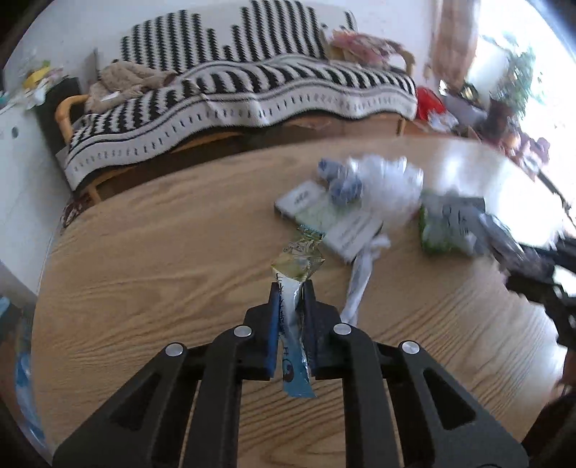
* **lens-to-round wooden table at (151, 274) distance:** 19.2 centimetres.
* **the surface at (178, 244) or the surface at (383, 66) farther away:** The surface at (383, 66).
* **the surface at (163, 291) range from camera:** 18.1 centimetres.
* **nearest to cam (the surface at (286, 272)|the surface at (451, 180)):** The surface at (286, 272).
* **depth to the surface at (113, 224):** 23.7 centimetres.
